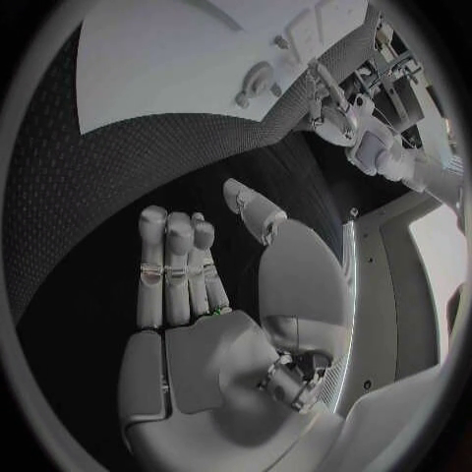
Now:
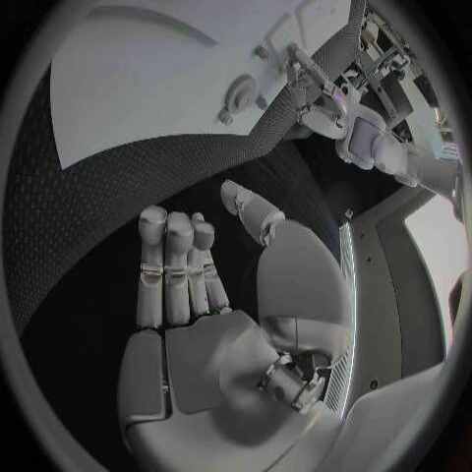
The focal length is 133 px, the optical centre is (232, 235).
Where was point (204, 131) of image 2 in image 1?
[220, 112]
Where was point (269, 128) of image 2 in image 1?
[281, 116]
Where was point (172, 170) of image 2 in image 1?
[186, 148]
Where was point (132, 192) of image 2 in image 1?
[146, 166]
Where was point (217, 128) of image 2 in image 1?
[233, 110]
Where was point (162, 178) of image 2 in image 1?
[176, 155]
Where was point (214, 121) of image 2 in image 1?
[231, 103]
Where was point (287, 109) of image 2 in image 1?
[300, 100]
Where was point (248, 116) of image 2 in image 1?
[263, 102]
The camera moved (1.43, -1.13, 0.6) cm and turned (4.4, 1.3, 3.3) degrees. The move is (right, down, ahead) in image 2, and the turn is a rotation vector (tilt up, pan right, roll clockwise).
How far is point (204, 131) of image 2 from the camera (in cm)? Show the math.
Same point in image 1: (220, 112)
Lens distortion: too large to triangulate
Estimated depth: about 20.1 cm
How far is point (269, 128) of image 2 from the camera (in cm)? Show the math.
Same point in image 1: (281, 116)
Lens distortion: too large to triangulate
Estimated depth: about 40.7 cm
